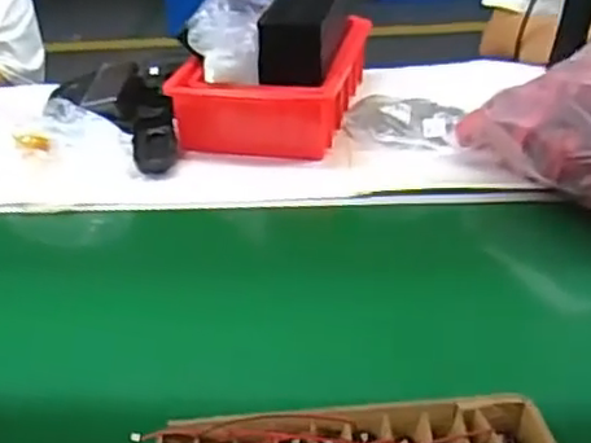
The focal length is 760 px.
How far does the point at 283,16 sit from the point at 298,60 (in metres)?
0.058

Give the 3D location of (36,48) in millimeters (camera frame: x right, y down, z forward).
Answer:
(-459, -308, 1308)

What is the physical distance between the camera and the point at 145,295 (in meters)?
0.957

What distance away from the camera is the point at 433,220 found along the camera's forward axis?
0.962 meters

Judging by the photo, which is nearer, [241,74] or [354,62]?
[241,74]

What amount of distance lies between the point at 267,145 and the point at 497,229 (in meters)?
0.281

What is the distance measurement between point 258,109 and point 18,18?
2.016ft

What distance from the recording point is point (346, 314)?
1012 millimetres

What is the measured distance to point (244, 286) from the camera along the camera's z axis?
1000 mm

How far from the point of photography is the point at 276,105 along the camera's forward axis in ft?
2.905

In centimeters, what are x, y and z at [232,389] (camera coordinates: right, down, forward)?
(-8.5, 22.6, 101.2)

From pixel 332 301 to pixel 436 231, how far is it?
164 millimetres

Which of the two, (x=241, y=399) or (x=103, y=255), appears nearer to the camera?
(x=103, y=255)

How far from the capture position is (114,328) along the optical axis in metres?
0.958

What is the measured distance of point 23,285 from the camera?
92.0 cm

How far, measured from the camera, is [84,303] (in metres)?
0.940

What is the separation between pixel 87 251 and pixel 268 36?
0.340m

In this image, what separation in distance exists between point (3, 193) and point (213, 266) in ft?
0.922

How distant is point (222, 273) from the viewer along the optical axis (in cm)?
98.7

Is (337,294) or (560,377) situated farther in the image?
(337,294)

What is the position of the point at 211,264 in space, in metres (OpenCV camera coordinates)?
(-0.109, 0.057, 0.978)
